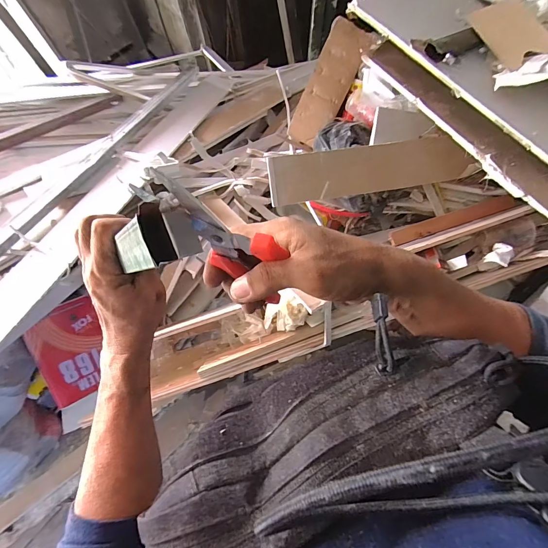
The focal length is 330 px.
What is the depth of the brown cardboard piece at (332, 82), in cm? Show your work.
Edge pixels: (356, 26), (293, 141)
True size ≈ 34.0 cm
Apparent size = √((356 − 293)² + (141 − 26)²) = 131 px
Distance from the camera = focal length × true size / apparent size = 330 × 34.0 / 131 = 85.6 cm
